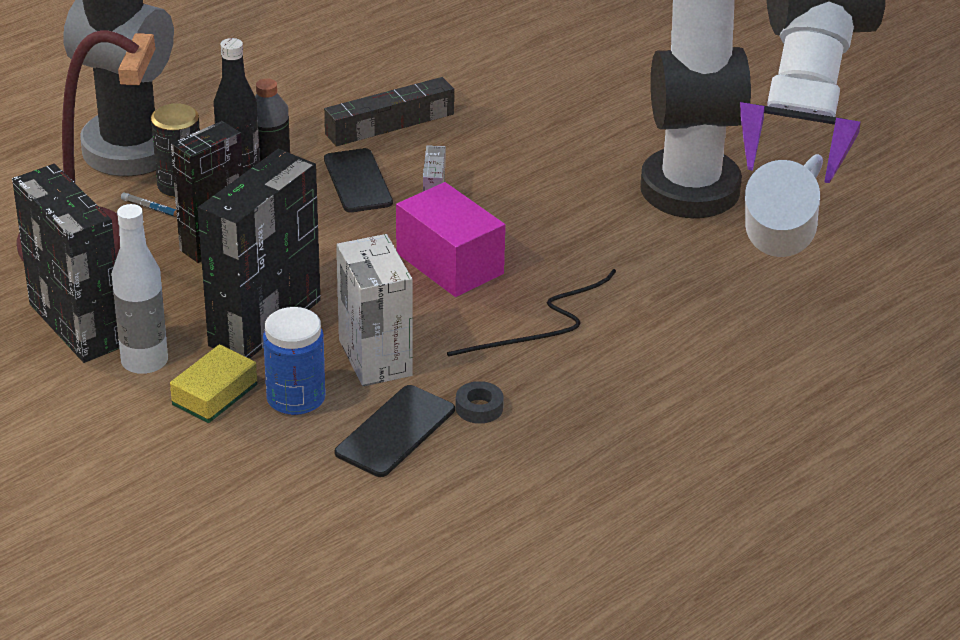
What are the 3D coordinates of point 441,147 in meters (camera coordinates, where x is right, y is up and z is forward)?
(-0.054, 0.244, 2.999)

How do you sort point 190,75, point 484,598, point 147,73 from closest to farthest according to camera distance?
point 484,598, point 147,73, point 190,75

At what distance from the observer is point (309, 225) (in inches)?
107.55

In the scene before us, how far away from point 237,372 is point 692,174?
2.429 ft

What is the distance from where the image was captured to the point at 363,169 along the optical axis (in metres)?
3.061

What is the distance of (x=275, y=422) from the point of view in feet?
8.624

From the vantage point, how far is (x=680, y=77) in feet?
9.463

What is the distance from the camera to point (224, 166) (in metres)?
2.834

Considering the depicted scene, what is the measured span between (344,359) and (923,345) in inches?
29.81

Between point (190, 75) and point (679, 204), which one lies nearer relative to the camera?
point (679, 204)

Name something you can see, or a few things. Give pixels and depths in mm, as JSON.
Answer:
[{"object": "phone", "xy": [358, 180], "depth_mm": 3038}, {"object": "pencil", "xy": [149, 204], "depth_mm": 2979}]

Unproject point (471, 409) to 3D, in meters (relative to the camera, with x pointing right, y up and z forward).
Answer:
(-0.011, -0.111, 2.626)

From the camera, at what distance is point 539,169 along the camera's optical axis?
121.44 inches

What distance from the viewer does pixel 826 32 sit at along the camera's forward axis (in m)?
2.501

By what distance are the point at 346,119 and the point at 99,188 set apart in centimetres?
37.2

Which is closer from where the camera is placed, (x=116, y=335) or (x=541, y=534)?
(x=541, y=534)

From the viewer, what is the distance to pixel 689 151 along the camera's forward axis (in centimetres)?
295.8

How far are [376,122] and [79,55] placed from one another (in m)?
0.553
